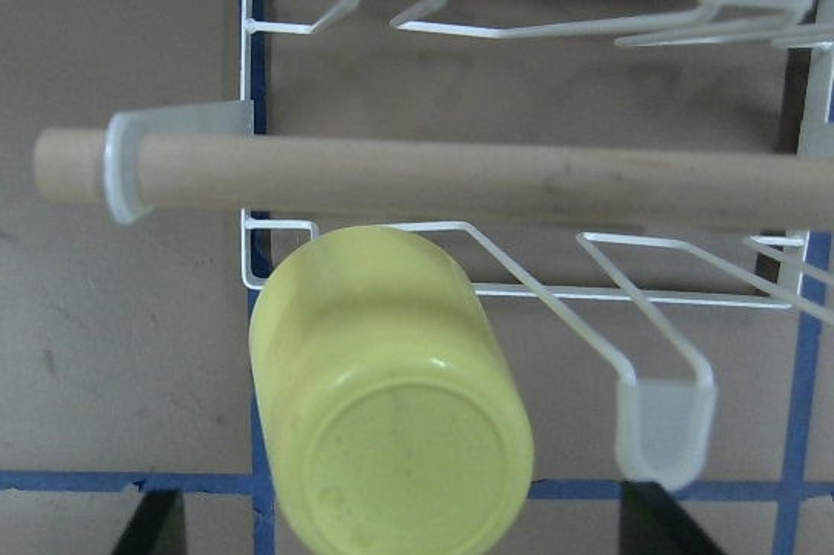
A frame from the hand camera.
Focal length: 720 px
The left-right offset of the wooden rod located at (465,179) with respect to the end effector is 0.009 m right.
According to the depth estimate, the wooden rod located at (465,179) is 0.122 m from the camera.
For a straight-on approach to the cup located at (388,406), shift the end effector 0.003 m left and 0.026 m up.
